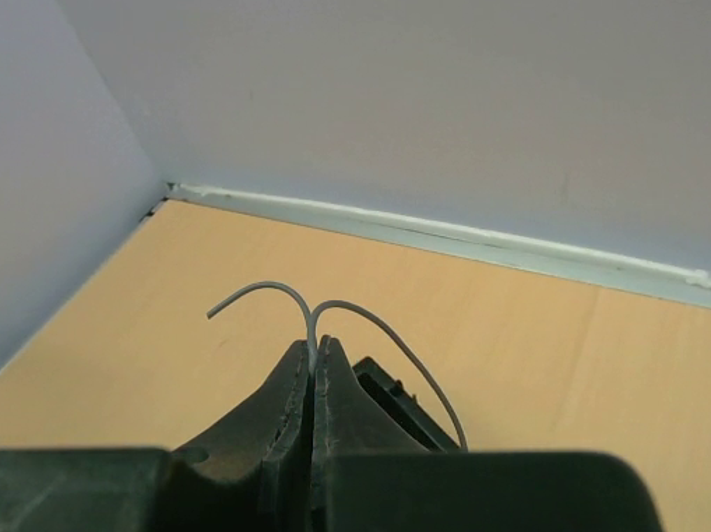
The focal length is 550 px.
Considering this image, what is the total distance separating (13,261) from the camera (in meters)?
0.58

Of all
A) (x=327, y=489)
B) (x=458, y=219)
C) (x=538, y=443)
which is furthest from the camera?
(x=458, y=219)

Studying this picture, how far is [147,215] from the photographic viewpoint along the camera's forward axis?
70.8 cm

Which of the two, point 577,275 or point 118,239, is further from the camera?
point 118,239

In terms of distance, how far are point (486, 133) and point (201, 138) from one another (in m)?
0.34

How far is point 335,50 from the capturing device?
1.498 feet

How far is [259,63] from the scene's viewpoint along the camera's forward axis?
1.657 ft

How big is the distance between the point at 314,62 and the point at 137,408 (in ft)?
1.10

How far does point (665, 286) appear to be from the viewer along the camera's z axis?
0.44 meters

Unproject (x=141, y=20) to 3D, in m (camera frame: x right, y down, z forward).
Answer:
(-0.208, -0.239, 0.533)

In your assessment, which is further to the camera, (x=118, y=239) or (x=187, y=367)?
(x=118, y=239)

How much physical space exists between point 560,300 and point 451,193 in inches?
5.44

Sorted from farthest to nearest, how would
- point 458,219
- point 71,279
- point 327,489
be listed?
point 71,279 → point 458,219 → point 327,489

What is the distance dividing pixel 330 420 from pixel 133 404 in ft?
1.44

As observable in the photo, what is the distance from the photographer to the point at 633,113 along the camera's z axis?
37.9 cm

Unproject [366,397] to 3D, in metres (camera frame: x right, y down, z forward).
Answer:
(0.002, 0.024, 0.102)

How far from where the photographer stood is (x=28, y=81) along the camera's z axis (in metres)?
0.56

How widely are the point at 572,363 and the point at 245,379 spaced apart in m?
0.26

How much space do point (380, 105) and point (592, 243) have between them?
8.49 inches

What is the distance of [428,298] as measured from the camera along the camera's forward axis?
0.48 meters

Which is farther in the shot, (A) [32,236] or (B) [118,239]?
(B) [118,239]

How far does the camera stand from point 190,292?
557 millimetres

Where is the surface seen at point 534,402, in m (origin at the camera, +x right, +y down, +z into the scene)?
(0.126, 0.097, 0.391)
